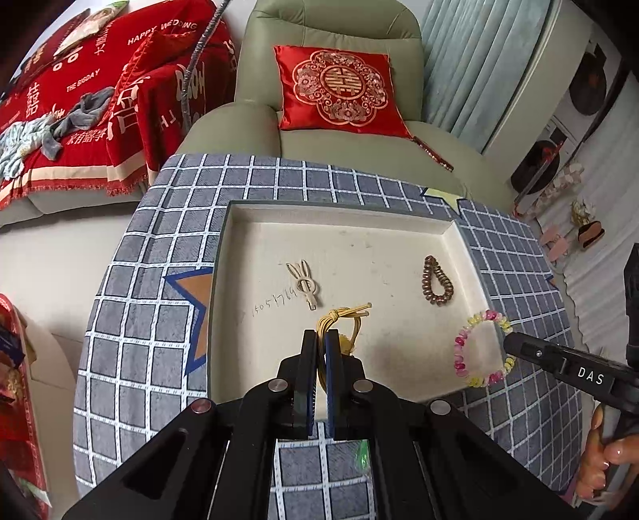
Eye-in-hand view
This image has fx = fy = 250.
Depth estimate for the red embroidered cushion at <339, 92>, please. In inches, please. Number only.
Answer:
23
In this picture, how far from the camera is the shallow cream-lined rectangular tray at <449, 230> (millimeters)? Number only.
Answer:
310
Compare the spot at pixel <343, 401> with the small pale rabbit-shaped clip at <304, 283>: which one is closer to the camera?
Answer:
spot at pixel <343, 401>
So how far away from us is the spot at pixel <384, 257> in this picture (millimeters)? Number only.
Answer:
281
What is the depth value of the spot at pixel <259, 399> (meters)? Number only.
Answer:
0.07
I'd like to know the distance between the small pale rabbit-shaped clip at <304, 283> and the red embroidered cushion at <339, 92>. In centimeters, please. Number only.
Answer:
66
